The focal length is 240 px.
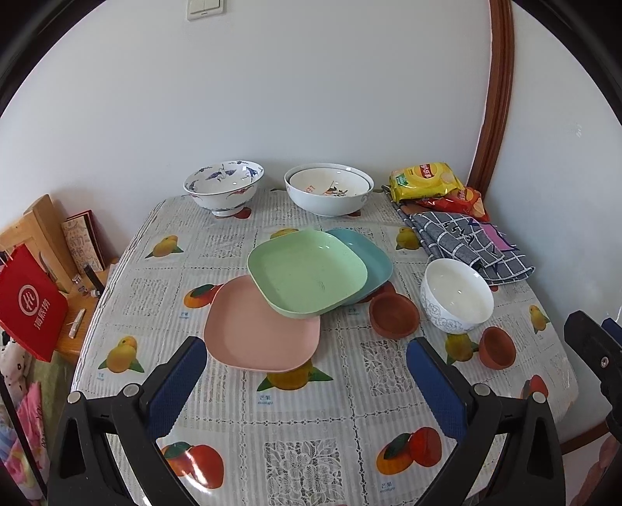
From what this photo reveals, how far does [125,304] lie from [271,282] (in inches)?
10.36

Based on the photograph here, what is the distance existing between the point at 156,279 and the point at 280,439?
32.8 centimetres

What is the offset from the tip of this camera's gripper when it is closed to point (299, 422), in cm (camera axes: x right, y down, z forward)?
(-0.8, 13.0, 9.4)

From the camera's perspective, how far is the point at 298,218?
495 millimetres

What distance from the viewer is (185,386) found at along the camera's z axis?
8.2 centimetres

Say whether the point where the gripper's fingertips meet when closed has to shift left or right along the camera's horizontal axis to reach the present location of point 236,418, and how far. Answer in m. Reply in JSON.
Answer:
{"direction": "left", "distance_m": 0.079}

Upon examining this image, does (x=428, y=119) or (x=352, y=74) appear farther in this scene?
(x=428, y=119)

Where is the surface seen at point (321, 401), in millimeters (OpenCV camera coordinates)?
(17, 148, 244)

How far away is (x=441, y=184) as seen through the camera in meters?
0.481

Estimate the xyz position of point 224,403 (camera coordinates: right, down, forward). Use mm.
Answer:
(-95, 151, 233)

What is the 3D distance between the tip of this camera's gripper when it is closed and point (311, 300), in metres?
0.176

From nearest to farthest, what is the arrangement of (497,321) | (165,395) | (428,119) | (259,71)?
(165,395) → (497,321) → (259,71) → (428,119)

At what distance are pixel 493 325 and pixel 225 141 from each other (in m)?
0.702

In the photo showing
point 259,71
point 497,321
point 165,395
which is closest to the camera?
point 165,395

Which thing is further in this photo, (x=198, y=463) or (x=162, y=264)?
(x=162, y=264)

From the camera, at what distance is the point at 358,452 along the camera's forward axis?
198 millimetres

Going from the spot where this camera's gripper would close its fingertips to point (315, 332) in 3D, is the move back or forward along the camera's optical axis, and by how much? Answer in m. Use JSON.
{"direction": "forward", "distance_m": 0.152}

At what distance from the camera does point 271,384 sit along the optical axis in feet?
0.842

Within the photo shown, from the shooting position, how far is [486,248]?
16.19 inches

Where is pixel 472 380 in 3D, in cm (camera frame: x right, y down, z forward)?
(23.0, 15.1, 24.8)

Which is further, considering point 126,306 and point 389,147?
point 389,147

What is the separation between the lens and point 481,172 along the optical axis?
0.585 m

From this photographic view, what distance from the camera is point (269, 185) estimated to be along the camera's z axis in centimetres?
61.2

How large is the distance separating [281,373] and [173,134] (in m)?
0.604

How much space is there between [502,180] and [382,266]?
58.6 centimetres

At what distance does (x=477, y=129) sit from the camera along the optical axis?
1.682ft

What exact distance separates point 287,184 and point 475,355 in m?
0.465
